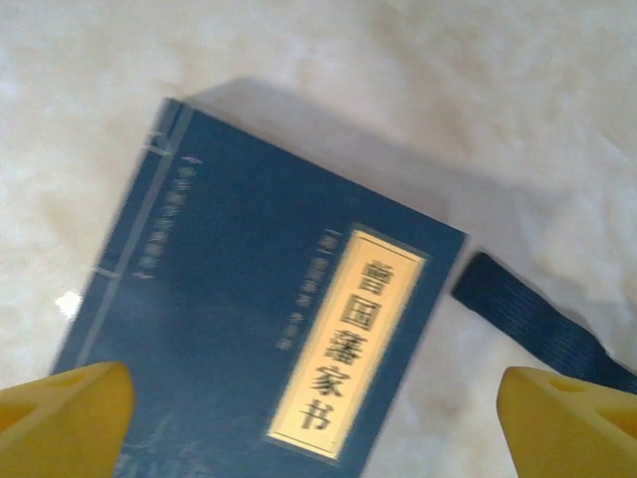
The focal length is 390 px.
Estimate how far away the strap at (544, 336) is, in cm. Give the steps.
Real size ≈ 2.4 cm
Edges: (532, 354), (561, 315)
Size in pixels = √((561 - 532)² + (354 - 315)²) = 49 px
Distance = focal length × real size / size in pixels = 390 × 2.4 / 49 = 19.1 cm
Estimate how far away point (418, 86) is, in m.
0.171
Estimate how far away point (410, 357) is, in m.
0.164
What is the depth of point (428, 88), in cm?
17.2
